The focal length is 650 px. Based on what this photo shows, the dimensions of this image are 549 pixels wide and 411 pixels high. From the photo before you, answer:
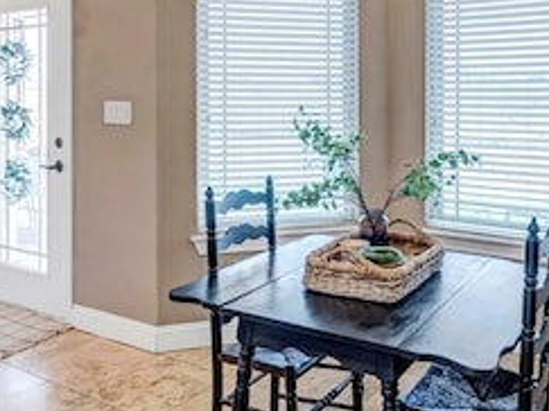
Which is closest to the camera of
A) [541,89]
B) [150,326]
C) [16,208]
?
[541,89]

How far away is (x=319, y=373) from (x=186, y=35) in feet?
6.22

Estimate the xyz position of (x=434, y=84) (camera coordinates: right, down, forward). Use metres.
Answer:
(0.91, -0.68, 3.54)

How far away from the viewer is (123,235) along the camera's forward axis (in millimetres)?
3863

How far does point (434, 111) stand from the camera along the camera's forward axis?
11.7 ft

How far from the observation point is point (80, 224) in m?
4.10

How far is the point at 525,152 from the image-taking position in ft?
10.8

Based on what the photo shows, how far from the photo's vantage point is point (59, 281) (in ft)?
14.1

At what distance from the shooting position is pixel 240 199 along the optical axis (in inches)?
110

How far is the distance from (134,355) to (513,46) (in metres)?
2.60

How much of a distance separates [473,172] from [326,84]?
96cm

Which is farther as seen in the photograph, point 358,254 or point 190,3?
point 190,3

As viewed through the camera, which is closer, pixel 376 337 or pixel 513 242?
pixel 376 337

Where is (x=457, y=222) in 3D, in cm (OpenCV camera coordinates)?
(103, 9, 359)

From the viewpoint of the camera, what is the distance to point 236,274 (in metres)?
2.42

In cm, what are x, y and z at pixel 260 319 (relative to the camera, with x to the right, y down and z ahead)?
(-3, 32, 203)

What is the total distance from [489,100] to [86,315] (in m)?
2.62

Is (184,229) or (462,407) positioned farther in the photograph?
(184,229)

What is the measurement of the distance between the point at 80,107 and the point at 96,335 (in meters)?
1.32

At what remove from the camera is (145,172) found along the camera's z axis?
368 cm

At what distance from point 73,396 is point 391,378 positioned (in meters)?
1.99

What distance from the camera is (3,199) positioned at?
4588 mm

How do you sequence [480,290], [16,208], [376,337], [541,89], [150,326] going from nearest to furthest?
[376,337]
[480,290]
[541,89]
[150,326]
[16,208]
